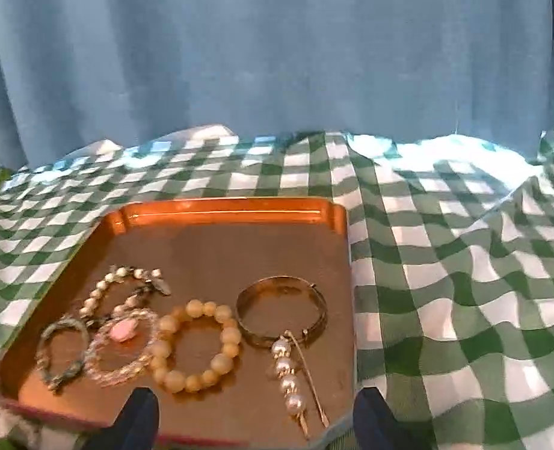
How far away does pixel column 125, row 112 sit from the point where this was shot? 53.5 cm from the camera.
Report the depth value at pixel column 405, row 86. The camera is 43.2 cm from pixel column 405, row 86.
Measure how far pixel column 405, row 86 and pixel column 125, row 112 are from each other. ~40.8 cm
Let me know the depth of pixel column 261, row 185. I'd say 43.1 cm.
